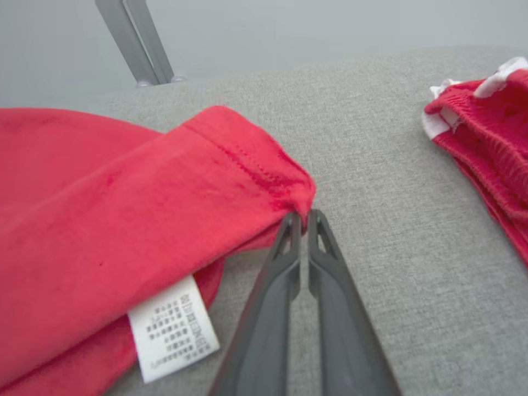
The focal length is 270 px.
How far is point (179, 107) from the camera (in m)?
0.221
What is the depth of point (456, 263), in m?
0.125
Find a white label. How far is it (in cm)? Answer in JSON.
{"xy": [173, 327], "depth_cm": 9.2}
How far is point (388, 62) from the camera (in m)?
0.262
